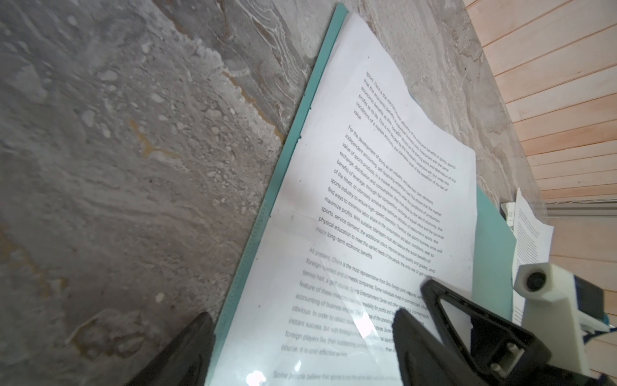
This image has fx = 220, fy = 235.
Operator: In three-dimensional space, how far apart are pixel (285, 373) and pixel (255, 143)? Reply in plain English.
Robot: Close to 11.6 centimetres.
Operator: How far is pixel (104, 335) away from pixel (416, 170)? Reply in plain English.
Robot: They're about 23.0 centimetres apart.
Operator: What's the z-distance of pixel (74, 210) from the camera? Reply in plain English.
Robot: It's roughly 7.4 centimetres from the lens.
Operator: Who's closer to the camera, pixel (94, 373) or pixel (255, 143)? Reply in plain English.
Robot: That would be pixel (94, 373).
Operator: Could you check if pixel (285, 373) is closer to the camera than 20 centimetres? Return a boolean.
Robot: True
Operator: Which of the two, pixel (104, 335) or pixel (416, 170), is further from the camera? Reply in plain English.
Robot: Pixel (416, 170), by depth.
